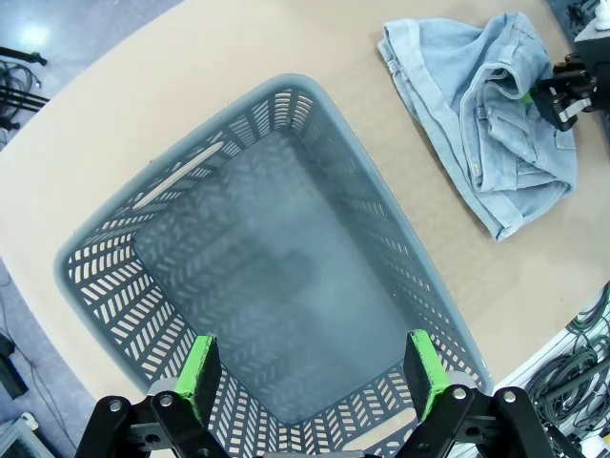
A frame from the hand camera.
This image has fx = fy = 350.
How far back from the lens is pixel (528, 258)? Tell me briefly.
Answer:
Maybe 14.3 inches.
please estimate depth for pixel (126, 218)
Tell me briefly.
Answer:
9.5 inches.
Could you check if pixel (111, 412) is closer to the camera than 7 inches? Return a boolean.
Answer:
true
distance from camera to pixel (490, 348)? Tell me briefly.
Answer:
Maybe 14.9 inches.
Give me the depth of pixel (66, 37). Tell me briefly.
Answer:
Roughly 40.0 inches.
How far does pixel (107, 164) lie from the point of view of this shot? Tell me briefly.
Answer:
12.1 inches from the camera.
